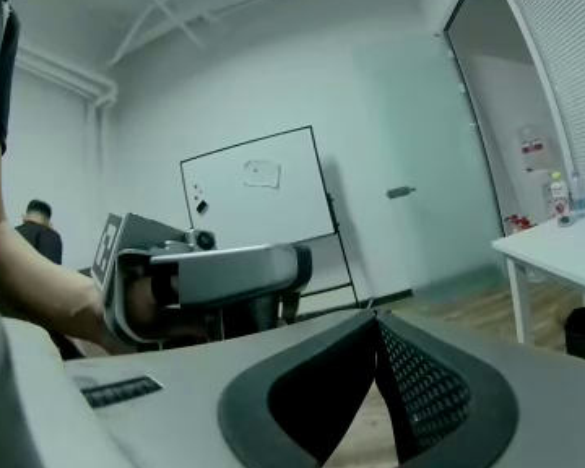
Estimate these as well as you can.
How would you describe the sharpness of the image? The image is somewhat soft and lacks fine detail.
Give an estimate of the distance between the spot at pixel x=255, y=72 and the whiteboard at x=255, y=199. 1.23 m.
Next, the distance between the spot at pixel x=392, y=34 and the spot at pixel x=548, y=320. 2.72 m.
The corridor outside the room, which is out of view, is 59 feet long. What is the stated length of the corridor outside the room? 59 feet
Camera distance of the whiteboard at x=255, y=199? 2.01 m.
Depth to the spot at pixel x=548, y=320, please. 1.00 m.
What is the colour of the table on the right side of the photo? White
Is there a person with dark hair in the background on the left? Yes, a person with dark hair is visible in the background on the left.
